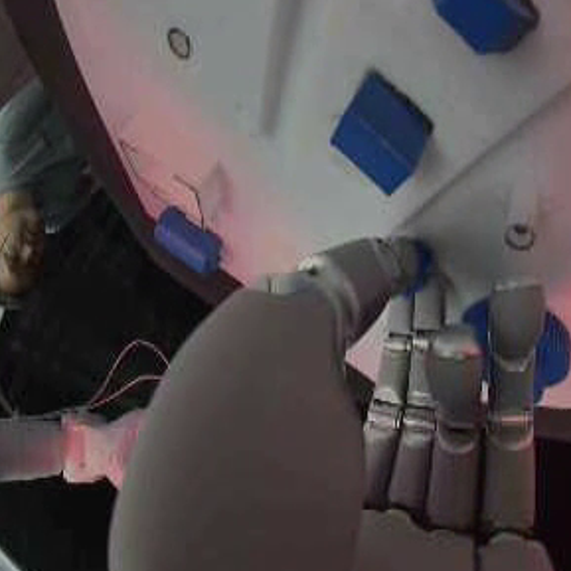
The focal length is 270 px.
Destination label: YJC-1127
Query: the depth at the blocks at <384, 133>? I need it in millimetres. No need to be exact.
Result: 62 mm
Query: Which is farther away in this picture, pixel <487, 265> or pixel <431, 103>?
Result: pixel <487, 265>
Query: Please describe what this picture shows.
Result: A grey robotic hand reaches over a pale, dark-edged surface on which several objects are resting, while a person is partly visible at the left.
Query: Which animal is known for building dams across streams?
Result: The beaver.
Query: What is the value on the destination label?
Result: YJC-1127
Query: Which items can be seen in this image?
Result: The image shows a robotic hand, several blue objects, a pale surface with a dark edge, some thin wires and part of a person.
Query: Estimate the distance from the camera to pixel <487, 263>. I need it in millimetres. No need to be exact.
Result: 92 mm
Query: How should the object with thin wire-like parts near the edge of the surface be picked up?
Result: Gently, by its thicker solid body.
